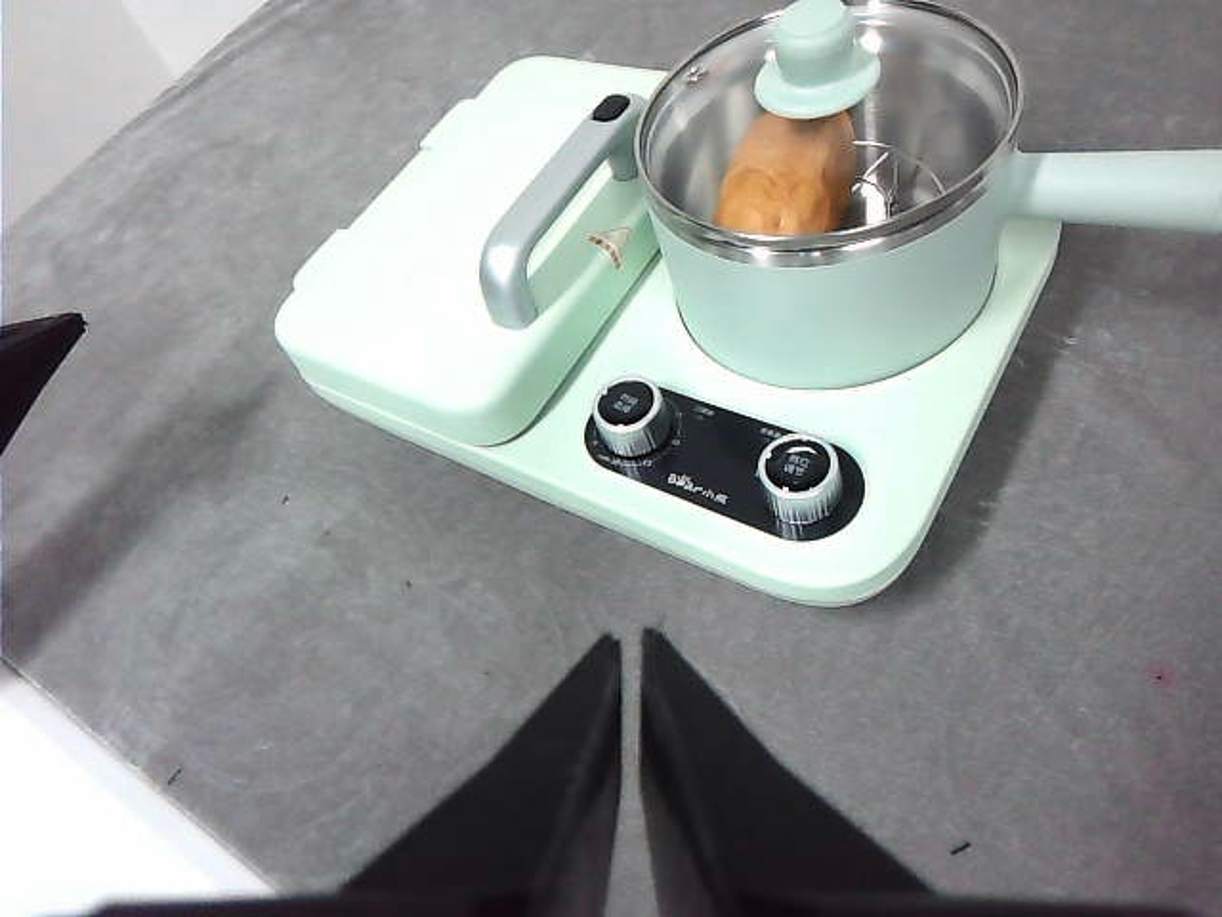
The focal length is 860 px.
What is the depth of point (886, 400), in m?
0.383
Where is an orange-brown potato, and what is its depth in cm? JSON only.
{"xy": [787, 182], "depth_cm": 35.6}
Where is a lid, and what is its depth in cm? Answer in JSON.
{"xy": [936, 123], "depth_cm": 39.0}
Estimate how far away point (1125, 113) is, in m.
0.521
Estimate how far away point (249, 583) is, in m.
0.484
